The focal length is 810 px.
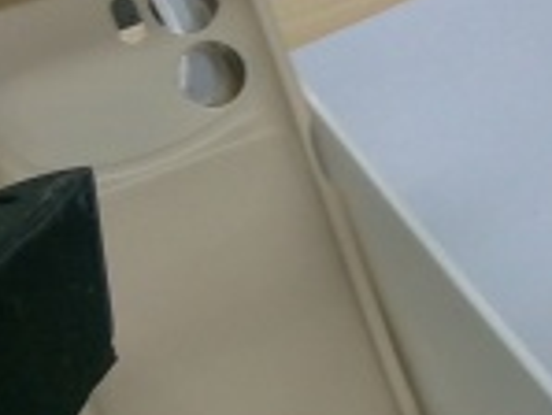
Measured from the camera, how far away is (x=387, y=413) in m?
0.23

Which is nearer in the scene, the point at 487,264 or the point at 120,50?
the point at 120,50

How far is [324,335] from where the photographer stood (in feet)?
0.74

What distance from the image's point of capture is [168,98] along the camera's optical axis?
8.63 inches

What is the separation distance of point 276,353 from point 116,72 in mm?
86

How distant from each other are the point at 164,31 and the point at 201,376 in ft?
0.30

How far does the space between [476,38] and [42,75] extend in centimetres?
22.7

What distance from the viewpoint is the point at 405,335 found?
0.22 metres

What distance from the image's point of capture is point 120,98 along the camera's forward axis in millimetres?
217

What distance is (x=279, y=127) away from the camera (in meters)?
0.22

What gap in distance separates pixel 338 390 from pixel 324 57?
0.19 m

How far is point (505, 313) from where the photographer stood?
0.27 m

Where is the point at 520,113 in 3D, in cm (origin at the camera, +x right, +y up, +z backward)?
(10.6, 4.1, -33.6)

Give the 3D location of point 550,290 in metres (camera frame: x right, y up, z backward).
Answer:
(0.097, -0.030, -0.276)

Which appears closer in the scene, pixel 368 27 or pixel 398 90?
pixel 398 90

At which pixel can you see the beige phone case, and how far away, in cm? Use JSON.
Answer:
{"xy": [246, 257], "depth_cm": 22.1}

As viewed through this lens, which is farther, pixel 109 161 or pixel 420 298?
pixel 109 161

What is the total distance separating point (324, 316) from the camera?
22.5cm
